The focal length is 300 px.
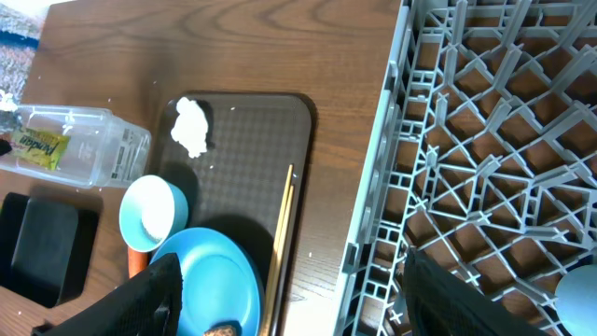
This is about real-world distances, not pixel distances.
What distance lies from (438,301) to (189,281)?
0.464 meters

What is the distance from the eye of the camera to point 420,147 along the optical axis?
366 mm

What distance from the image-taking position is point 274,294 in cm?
41.0

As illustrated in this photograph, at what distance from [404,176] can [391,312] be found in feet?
0.524

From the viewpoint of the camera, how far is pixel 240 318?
428mm

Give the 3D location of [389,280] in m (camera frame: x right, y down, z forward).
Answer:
(0.111, 0.134, 0.356)

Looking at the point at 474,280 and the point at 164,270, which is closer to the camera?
the point at 164,270

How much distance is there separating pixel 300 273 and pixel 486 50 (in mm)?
364

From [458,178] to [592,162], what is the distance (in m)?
0.122

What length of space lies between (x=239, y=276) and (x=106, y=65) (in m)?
0.567

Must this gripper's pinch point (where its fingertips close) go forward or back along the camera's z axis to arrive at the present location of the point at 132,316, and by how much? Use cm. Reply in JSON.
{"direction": "back", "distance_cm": 2.8}

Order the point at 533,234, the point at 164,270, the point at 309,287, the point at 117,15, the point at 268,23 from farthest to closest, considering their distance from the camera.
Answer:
the point at 117,15 > the point at 268,23 > the point at 309,287 > the point at 533,234 > the point at 164,270

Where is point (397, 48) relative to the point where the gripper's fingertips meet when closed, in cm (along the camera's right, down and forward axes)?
(10.7, -15.8, 22.0)

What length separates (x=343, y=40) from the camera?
1.481ft

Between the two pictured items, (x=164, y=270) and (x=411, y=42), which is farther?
(x=411, y=42)

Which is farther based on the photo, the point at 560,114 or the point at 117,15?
the point at 117,15

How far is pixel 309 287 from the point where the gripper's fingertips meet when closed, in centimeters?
33.4

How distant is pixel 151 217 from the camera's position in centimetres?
51.6

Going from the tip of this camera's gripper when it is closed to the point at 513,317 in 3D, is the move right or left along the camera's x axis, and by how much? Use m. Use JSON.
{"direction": "right", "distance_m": 0.047}

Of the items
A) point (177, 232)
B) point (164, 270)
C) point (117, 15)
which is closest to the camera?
point (164, 270)

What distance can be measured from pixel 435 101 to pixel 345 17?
7.63 inches

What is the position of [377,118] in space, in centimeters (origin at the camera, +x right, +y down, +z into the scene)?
(8.3, -4.9, 30.8)

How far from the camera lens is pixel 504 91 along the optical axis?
341 mm

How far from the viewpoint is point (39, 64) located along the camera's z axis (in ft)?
2.608

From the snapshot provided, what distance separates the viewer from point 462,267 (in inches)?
12.89

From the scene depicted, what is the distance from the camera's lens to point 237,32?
1.764 ft

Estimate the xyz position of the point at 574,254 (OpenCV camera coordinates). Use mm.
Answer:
(273, 86, 294)
